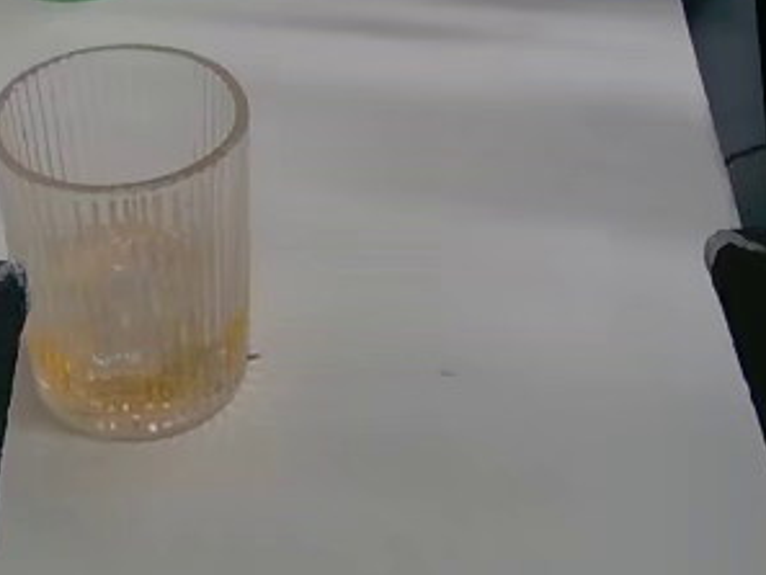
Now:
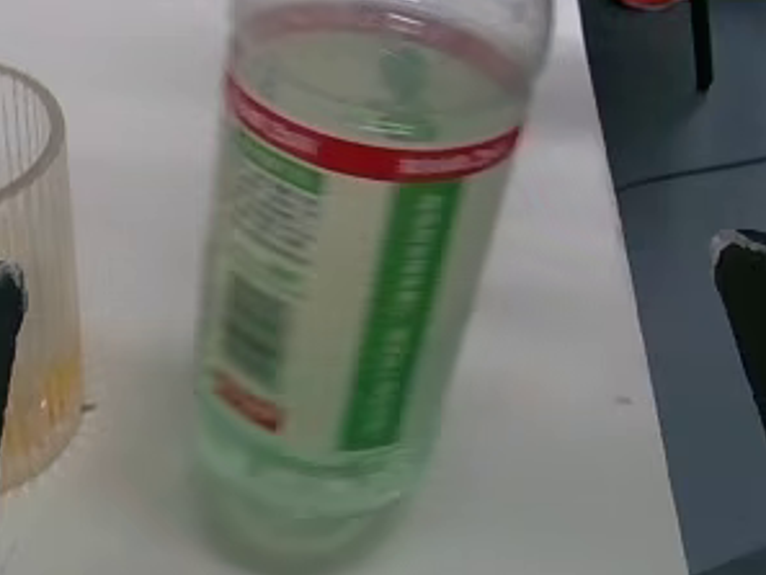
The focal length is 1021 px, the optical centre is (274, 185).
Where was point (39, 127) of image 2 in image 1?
[227, 107]
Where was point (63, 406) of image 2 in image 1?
[237, 353]
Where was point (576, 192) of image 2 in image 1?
[688, 158]
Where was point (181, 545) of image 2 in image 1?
[348, 477]
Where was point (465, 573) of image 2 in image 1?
[607, 502]
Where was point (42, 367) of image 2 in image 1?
[222, 319]
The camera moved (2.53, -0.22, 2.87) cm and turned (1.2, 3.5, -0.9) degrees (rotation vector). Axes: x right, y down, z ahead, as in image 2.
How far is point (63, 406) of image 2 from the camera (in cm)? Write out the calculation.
Same point in image 1: (237, 353)
Lens distortion: small
With the camera's turn undone = (237, 353) rotated by (-1.2, -3.5, 0.9) degrees = (171, 375)
Parallax in x = 171 - 63 = 108 px
Pixels from centre = 171 - 274 = -103 px
Depth = (focal length * move right - pixels from centre * move ahead) / parallax = (1021 * 2.53 - (-103) * 2.87) / 108 = (2583.13 - (-295.61)) / 108 = 2878.74 / 108 = 26.7 cm
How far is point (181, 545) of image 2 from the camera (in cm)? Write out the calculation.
Same point in image 1: (348, 477)
Lens distortion: small
With the camera's turn undone = (348, 477) rotated by (-1.2, -3.5, 0.9) degrees = (281, 500)
Parallax in x = 281 - 181 = 100 px
Pixels from centre = 281 - 274 = 7 px
Depth = (focal length * move right - pixels from centre * move ahead) / parallax = (1021 * 2.53 - 7 * 2.87) / 100 = (2583.13 - 20.09) / 100 = 2563.04 / 100 = 25.6 cm
